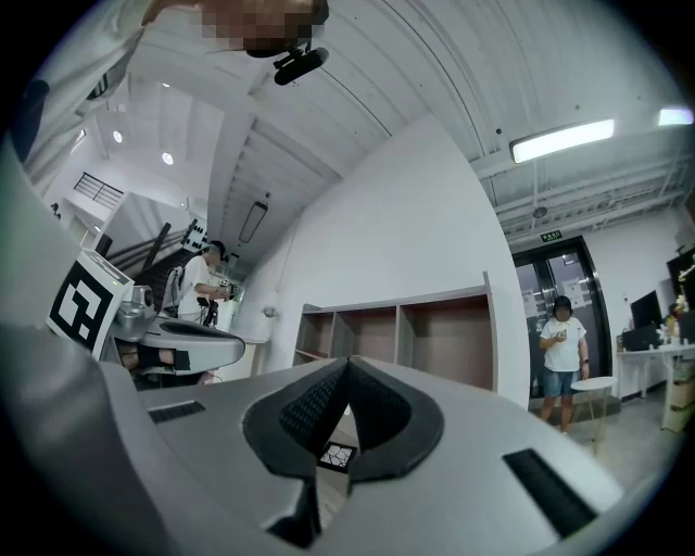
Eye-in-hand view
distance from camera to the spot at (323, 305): 103 centimeters.
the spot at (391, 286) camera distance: 71 centimeters.
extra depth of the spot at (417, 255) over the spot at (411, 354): 18 centimeters.
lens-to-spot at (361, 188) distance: 127 centimeters.
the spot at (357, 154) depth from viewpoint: 151 centimeters.
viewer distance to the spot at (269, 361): 132 centimeters.
